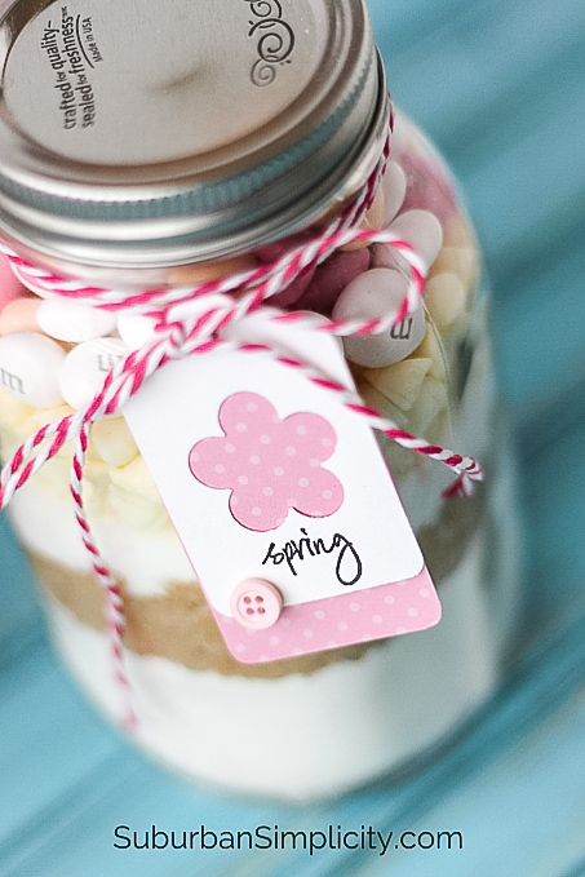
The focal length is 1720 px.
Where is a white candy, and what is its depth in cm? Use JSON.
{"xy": [373, 306], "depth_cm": 27.0}
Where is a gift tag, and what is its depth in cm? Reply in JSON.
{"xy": [282, 497], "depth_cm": 27.7}
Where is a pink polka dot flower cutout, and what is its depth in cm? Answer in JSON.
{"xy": [269, 463], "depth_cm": 27.5}
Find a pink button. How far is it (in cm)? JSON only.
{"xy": [256, 603], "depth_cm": 28.4}
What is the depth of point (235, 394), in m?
0.267
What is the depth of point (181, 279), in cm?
26.0
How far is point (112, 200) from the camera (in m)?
0.251
